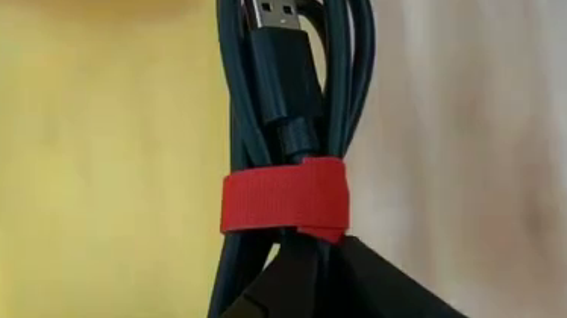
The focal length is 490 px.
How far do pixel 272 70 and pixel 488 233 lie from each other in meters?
0.115

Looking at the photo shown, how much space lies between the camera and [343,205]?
0.324ft

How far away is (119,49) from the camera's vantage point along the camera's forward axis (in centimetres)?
26.1

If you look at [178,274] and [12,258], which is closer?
[178,274]

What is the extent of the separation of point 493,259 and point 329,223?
0.105 meters

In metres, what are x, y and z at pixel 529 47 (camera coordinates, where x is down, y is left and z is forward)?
(-0.039, -0.086, 0.172)

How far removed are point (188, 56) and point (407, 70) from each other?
4.21 inches

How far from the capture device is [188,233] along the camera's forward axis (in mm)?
236

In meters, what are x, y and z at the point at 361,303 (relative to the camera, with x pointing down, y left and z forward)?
(0.023, -0.012, 0.076)

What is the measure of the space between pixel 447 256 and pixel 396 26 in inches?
3.58

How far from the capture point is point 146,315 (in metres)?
0.246

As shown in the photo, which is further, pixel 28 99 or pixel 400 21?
pixel 28 99

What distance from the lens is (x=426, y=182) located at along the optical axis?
186 mm

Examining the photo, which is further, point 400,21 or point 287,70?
point 400,21

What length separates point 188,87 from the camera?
240 millimetres

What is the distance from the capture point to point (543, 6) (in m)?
0.171

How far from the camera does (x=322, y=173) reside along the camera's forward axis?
3.78 inches

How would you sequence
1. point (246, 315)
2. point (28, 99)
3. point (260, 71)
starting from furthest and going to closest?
1. point (28, 99)
2. point (260, 71)
3. point (246, 315)

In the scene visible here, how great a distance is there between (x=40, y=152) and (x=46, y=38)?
0.066m

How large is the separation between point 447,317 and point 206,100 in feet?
0.602

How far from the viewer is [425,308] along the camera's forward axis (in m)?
0.071

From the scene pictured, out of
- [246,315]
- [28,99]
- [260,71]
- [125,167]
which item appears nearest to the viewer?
[246,315]

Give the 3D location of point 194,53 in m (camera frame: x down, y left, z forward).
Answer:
(-0.051, 0.043, 0.238)
